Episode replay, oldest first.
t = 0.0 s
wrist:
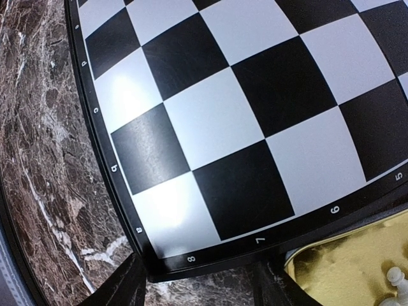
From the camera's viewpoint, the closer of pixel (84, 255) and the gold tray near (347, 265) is the gold tray near (347, 265).
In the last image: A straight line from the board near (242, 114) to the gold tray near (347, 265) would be 9 cm long.
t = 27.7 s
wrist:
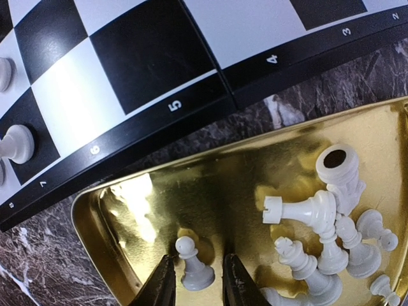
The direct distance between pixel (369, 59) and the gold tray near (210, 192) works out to 9 cm.
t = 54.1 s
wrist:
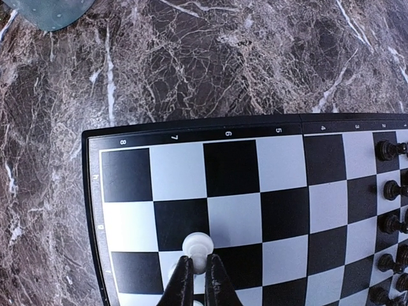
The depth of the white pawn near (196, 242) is 10 cm.
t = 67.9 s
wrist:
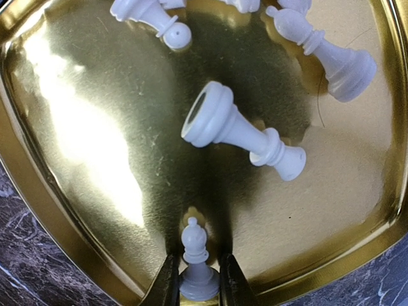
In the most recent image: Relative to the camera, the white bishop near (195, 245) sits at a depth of 8 cm.
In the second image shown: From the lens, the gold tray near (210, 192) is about 9 cm away.
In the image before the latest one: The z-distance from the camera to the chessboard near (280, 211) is 12 cm.
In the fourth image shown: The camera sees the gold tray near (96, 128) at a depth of 7 cm.
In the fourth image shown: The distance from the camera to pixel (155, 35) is 6 cm.
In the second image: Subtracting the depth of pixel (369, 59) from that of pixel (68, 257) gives 3 cm.
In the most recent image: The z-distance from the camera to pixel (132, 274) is 10 cm.
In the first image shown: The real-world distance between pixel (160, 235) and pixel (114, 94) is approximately 7 cm.
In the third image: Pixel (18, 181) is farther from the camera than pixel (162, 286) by 2 cm.
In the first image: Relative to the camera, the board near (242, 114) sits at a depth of 8 cm.
